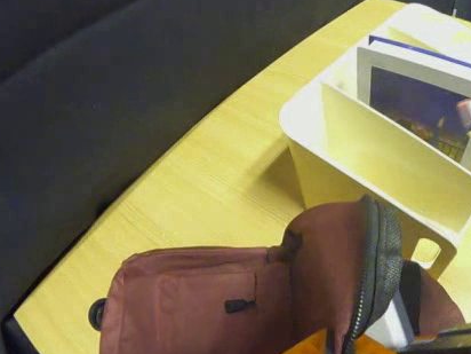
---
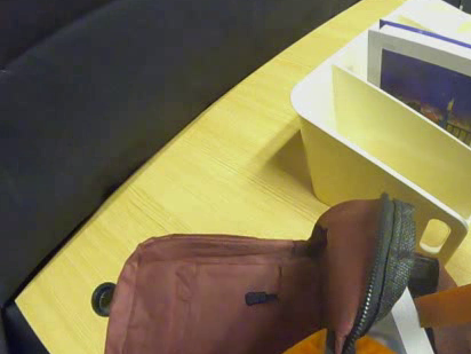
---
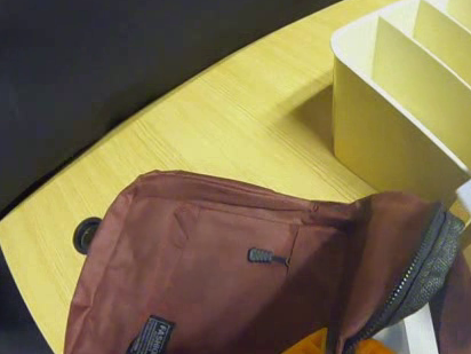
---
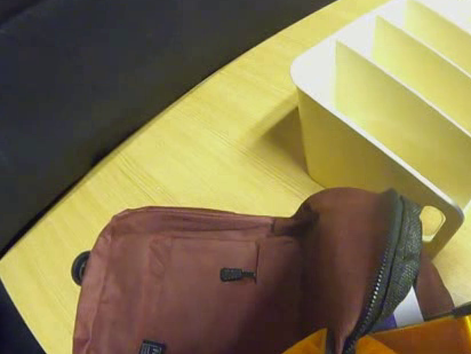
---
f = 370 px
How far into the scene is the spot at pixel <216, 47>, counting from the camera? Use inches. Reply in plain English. From where the picture was taken, the spot at pixel <216, 47> is about 23.1 inches away.
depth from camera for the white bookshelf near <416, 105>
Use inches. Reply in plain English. The distance from the camera to the white bookshelf near <416, 105> is 14.2 inches.
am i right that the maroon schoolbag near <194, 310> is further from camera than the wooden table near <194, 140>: No.
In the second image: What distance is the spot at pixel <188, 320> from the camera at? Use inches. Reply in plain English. Measured from the camera, the spot at pixel <188, 320> is 14.3 inches away.
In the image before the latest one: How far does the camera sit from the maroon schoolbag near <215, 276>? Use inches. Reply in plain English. The estimated depth of the maroon schoolbag near <215, 276> from the camera is 12.7 inches.
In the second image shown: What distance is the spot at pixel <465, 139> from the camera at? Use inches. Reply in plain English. By my estimate, the spot at pixel <465, 139> is 14.7 inches from the camera.
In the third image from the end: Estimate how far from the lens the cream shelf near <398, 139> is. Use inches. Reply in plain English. The cream shelf near <398, 139> appears at a camera distance of 16.7 inches.
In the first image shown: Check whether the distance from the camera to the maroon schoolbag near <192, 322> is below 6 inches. No.
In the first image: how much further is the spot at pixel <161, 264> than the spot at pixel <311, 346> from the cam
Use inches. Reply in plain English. The extra depth of the spot at pixel <161, 264> over the spot at pixel <311, 346> is 11.2 inches.
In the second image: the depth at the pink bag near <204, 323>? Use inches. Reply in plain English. The camera is separated from the pink bag near <204, 323> by 14.1 inches.
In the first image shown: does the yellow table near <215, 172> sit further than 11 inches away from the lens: Yes.
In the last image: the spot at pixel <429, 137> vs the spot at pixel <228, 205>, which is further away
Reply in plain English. Looking at the spot at pixel <429, 137> and the spot at pixel <228, 205>, the one further back is the spot at pixel <228, 205>.
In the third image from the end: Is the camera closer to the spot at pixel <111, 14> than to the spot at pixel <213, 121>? Yes.
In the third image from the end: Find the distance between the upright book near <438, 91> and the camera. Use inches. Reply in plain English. The camera depth at the upright book near <438, 91> is 14.2 inches.
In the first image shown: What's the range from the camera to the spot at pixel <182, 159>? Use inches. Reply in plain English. By my estimate, the spot at pixel <182, 159> is 24.9 inches from the camera.
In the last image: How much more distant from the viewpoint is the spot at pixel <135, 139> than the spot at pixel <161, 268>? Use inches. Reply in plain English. The extra depth of the spot at pixel <135, 139> over the spot at pixel <161, 268> is 8.7 inches.
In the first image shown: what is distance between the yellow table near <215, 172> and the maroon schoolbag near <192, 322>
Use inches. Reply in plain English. The estimated distance from the maroon schoolbag near <192, 322> to the yellow table near <215, 172> is 12.1 inches.
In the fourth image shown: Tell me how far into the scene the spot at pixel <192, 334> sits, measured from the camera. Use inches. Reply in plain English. Relative to the camera, the spot at pixel <192, 334> sits at a depth of 12.8 inches.
